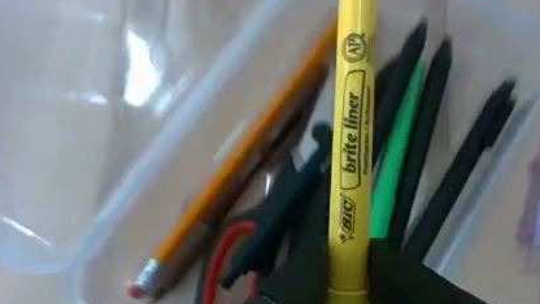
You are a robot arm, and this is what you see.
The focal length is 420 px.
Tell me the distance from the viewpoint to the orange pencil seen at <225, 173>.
approx. 8.9 inches
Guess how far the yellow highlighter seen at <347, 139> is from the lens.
approx. 3.9 inches
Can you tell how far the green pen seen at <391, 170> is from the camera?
approx. 8.1 inches
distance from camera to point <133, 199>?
approx. 9.3 inches
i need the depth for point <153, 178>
approx. 9.4 inches
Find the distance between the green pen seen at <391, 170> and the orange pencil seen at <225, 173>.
approx. 3.4 inches
